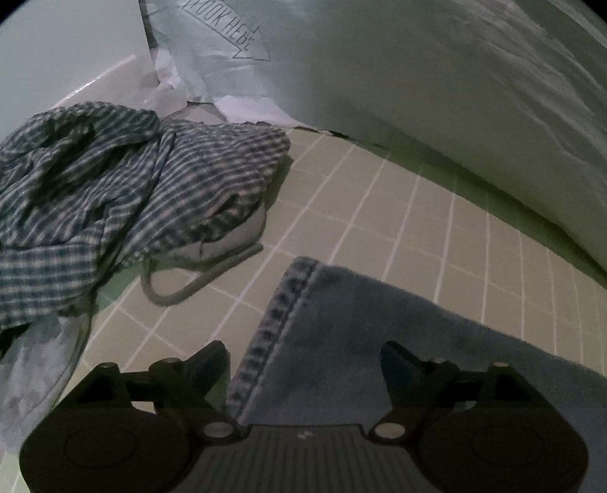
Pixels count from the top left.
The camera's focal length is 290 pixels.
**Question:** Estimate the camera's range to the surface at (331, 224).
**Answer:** 21.7 cm

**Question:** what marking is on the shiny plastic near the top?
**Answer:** it has an outlined arrow with some lettering inside it.

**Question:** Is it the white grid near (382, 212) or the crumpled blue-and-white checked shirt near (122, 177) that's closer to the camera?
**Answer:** The crumpled blue-and-white checked shirt

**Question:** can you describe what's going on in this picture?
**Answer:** a dark two-fingered gripper is over a beige surface with pale crisscrossing lines. a dark greyish-blue piece of fabric with a stitched edge lies in front of it, and a crumpled checked cloth is piled on the left with some grey fabric. shiny plastic sheeting stretches across the top and right.

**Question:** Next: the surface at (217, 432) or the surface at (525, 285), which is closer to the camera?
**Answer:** The surface at (217, 432)

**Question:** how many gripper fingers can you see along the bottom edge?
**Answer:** there are two dark gripper fingers.

